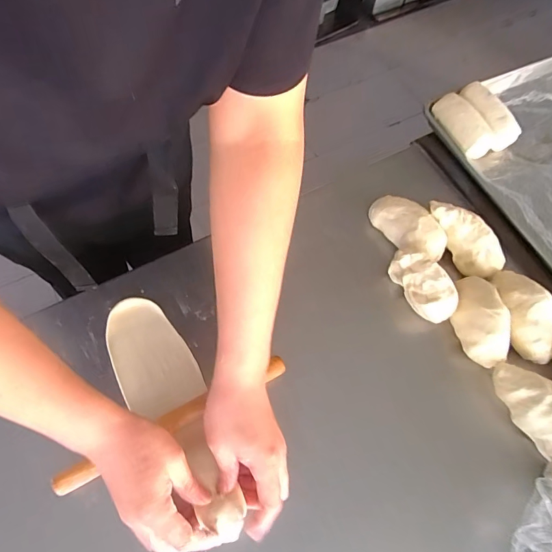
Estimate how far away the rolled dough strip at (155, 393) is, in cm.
47.2
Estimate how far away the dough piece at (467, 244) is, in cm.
55.2
